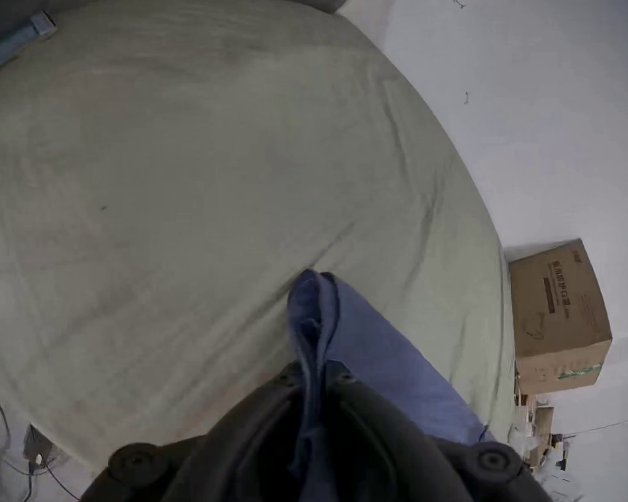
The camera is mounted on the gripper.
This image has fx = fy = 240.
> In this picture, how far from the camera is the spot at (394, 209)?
29.2 centimeters
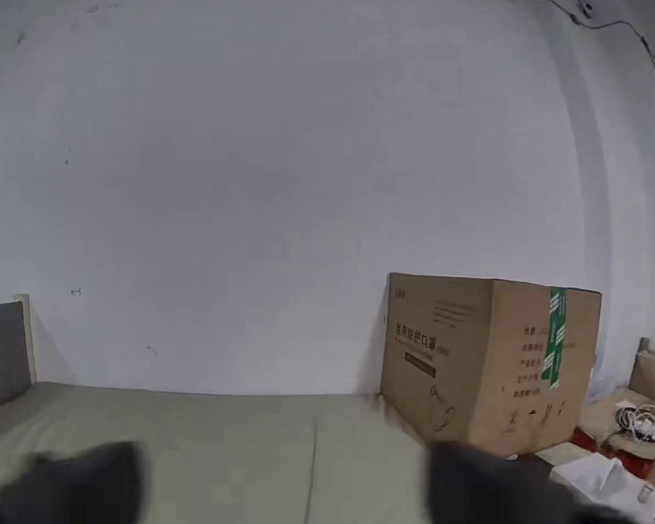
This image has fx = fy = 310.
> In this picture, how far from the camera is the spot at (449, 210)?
128.8 centimeters
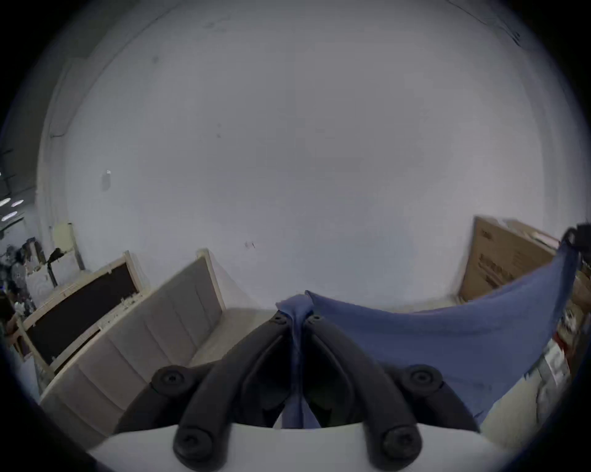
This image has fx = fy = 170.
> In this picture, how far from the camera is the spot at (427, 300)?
77.4 centimeters
